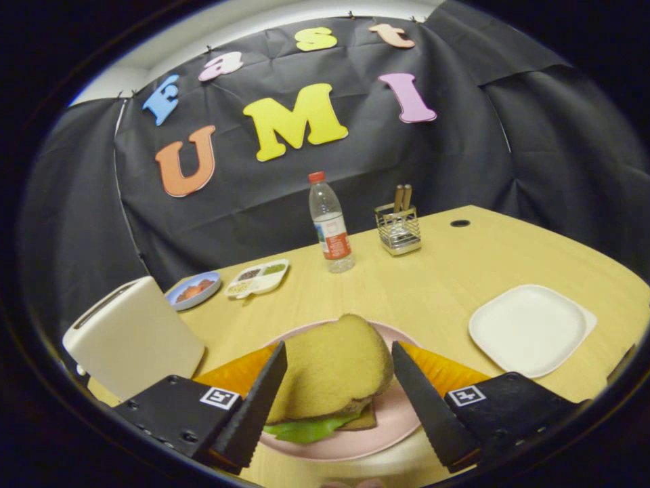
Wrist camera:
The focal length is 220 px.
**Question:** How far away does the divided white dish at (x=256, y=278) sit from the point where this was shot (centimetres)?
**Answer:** about 53 cm

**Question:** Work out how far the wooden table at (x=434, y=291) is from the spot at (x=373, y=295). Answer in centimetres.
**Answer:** about 10 cm

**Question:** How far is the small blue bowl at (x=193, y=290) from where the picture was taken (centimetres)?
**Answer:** about 53 cm

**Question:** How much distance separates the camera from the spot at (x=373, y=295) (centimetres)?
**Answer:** about 34 cm

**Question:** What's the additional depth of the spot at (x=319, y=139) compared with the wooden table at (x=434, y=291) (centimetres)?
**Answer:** about 42 cm

